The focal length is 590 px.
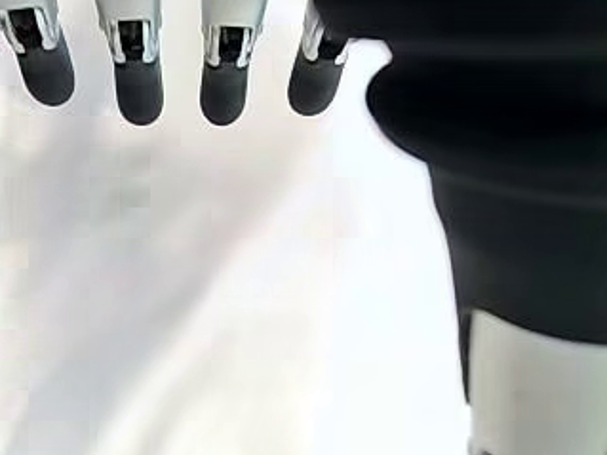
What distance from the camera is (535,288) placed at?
0.212 feet

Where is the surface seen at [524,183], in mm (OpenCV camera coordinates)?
(20, -4, 58)

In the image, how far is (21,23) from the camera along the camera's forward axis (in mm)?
126

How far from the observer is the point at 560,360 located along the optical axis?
6.8 centimetres

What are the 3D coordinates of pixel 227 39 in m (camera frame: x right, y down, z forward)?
(-0.021, -0.051, 0.160)

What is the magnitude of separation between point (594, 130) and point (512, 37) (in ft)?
0.04

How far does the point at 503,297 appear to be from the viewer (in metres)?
0.07

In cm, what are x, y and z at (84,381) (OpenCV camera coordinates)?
(-7.8, 5.5, 20.2)

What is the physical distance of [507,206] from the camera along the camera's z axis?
0.06m

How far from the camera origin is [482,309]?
0.233ft

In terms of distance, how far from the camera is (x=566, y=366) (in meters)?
0.07

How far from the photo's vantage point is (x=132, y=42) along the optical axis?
15.4 cm

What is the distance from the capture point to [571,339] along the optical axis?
0.216 feet
